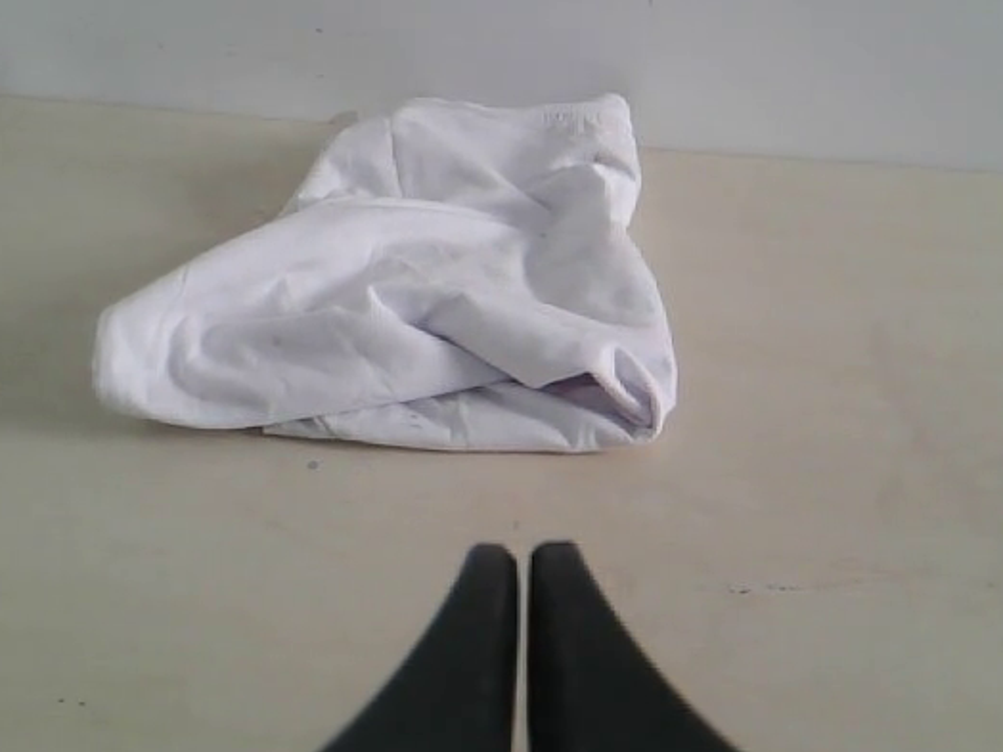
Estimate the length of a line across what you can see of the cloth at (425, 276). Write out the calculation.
Real size ≈ 22.7 cm
Endpoints: (155, 282), (649, 272)
Size in the image = sqrt((649 - 155)^2 + (282 - 272)^2) = 494 px
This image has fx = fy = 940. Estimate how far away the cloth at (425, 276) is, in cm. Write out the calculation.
Distance = focal length * real size / size in the image = 940 * 22.7 / 494 = 43.2 cm
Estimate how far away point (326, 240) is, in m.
0.46
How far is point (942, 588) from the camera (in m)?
0.35
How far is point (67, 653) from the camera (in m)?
0.32
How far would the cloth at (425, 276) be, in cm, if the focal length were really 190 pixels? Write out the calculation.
Distance = focal length * real size / size in the image = 190 * 22.7 / 494 = 8.7 cm
